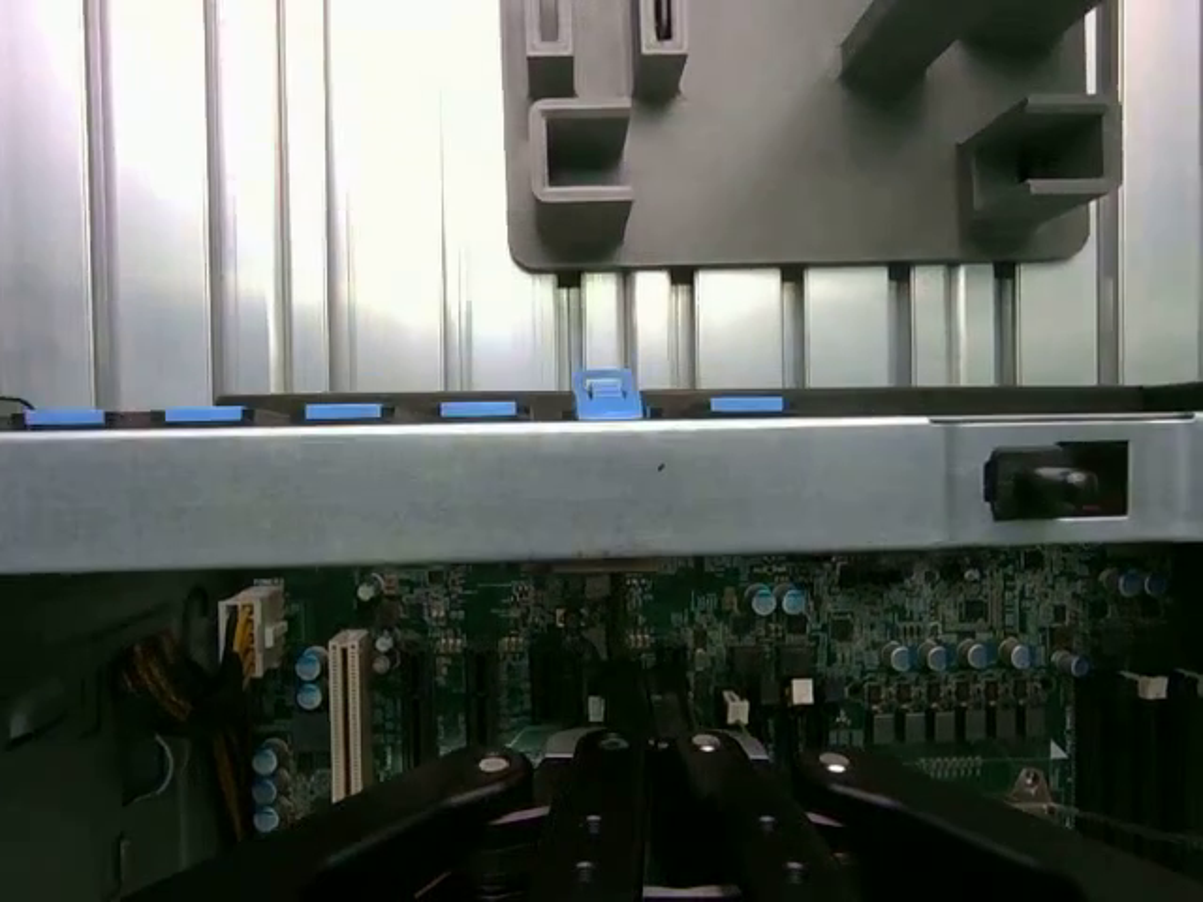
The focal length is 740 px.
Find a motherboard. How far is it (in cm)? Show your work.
Position in the image: (946, 658)
Edge pixels: (252, 701), (1086, 673)
Apparent size = sqrt((1086 - 252)^2 + (701 - 673)^2) = 834 px
Actual size ≈ 27.4 cm
Distance from the camera = focal length * actual size / apparent size = 740 * 27.4 / 834 = 24.3 cm
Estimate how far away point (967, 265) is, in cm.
27.0
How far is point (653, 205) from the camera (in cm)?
25.8
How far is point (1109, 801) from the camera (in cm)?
25.1
